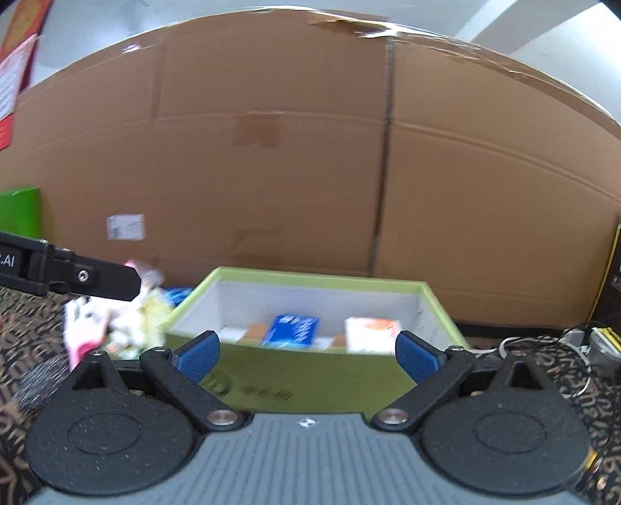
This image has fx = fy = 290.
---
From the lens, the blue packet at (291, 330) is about 34.1cm away.
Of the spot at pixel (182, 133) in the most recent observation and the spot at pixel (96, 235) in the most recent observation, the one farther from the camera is the spot at pixel (96, 235) in the most recent observation.
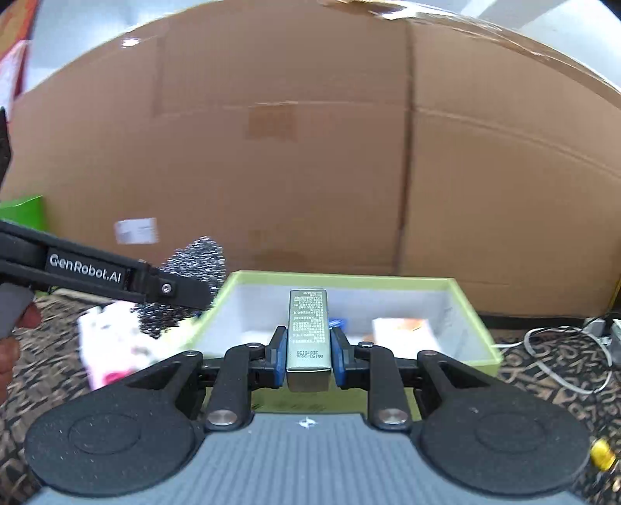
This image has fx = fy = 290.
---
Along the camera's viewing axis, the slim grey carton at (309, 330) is 12.2cm out.
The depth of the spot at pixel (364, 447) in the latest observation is 4.7cm.
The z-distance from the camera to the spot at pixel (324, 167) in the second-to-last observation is 35.9cm.
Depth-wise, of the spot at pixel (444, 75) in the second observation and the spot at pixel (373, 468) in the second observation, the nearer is the spot at pixel (373, 468) in the second observation.
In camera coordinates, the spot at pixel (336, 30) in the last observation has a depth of 26.9cm.
